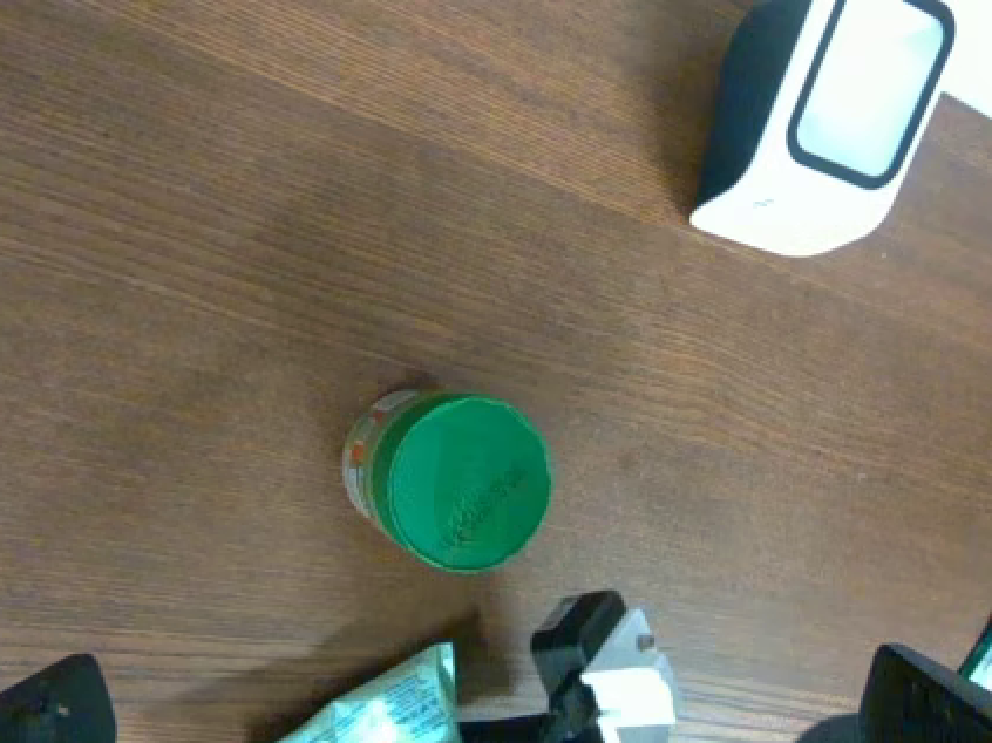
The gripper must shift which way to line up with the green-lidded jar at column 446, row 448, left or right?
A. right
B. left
B. left
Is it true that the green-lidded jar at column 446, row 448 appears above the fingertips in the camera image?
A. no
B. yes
B. yes
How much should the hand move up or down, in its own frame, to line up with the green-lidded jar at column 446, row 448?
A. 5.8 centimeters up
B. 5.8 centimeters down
B. 5.8 centimeters down
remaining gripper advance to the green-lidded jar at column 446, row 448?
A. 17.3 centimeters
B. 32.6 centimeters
A. 17.3 centimeters
